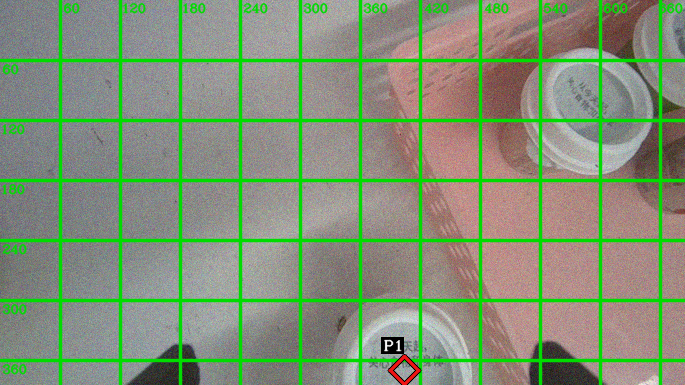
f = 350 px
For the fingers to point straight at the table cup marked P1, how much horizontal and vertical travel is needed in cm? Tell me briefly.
Roughly 3.3 cm right and 8.6 cm down.
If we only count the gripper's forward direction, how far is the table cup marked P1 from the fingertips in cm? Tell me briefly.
Looks like 4.8 cm.
